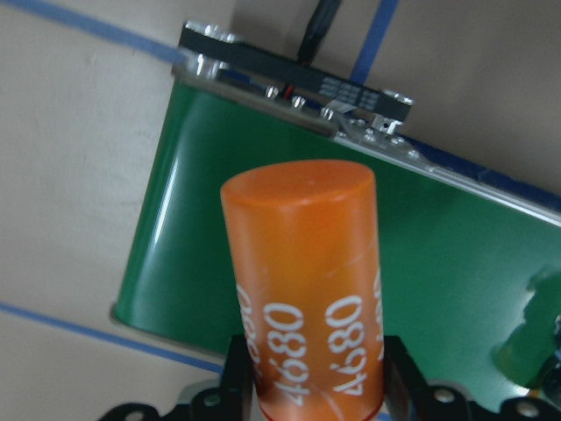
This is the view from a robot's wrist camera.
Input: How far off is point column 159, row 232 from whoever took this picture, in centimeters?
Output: around 21.5 centimeters
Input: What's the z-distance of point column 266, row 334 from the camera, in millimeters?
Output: around 120 millimeters
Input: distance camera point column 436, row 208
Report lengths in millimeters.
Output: around 210 millimeters
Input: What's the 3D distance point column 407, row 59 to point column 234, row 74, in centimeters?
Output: around 11.5 centimeters
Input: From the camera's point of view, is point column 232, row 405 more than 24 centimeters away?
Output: no
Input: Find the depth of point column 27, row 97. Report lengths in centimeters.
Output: around 25.6 centimeters
